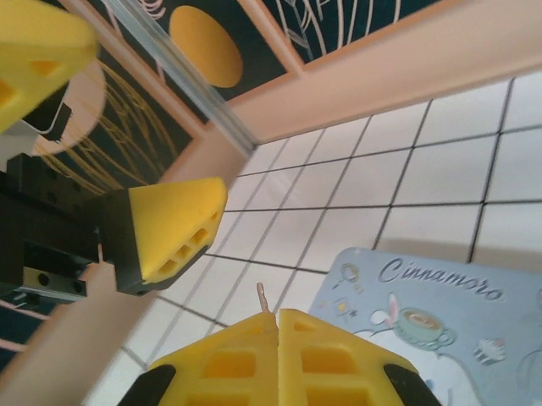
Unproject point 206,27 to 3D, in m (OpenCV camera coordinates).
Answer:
(-0.123, -0.342, 0.633)

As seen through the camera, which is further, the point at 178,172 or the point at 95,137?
the point at 178,172

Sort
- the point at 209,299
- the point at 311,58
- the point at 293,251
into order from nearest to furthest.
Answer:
the point at 293,251 → the point at 209,299 → the point at 311,58

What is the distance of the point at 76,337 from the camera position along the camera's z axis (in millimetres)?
599

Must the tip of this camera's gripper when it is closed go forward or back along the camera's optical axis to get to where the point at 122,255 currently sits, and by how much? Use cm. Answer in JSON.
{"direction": "forward", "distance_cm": 8.6}

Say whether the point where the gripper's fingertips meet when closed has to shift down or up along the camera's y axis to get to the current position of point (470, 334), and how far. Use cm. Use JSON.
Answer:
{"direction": "down", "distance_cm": 3.9}

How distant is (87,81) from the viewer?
0.631 m

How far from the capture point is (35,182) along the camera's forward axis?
15.6 cm

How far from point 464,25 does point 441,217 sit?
0.265 m

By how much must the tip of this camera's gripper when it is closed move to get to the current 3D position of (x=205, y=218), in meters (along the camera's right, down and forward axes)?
(-0.036, -0.028, 0.080)

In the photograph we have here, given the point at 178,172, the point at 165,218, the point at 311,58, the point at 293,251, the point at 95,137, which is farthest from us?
the point at 178,172

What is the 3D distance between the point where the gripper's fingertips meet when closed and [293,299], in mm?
320

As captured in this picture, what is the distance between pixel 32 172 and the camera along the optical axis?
6.17 inches

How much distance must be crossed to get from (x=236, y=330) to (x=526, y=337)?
17.6 cm

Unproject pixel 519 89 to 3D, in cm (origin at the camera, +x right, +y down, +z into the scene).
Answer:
(29.4, -13.9, 39.1)

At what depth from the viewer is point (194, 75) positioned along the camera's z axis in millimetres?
745

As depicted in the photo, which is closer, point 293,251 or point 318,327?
point 318,327

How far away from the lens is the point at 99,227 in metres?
0.188

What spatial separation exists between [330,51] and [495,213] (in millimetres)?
371

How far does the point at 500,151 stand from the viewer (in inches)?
13.87

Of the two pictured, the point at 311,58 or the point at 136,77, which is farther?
the point at 136,77

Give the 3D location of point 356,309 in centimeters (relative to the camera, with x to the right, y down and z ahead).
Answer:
(6.4, 7.7, 24.9)

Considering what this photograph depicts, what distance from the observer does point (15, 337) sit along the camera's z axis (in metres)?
0.547

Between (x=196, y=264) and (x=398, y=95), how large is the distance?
0.451 metres

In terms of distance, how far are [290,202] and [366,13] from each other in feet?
0.980

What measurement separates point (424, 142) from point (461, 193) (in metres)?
0.111

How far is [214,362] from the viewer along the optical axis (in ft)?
0.232
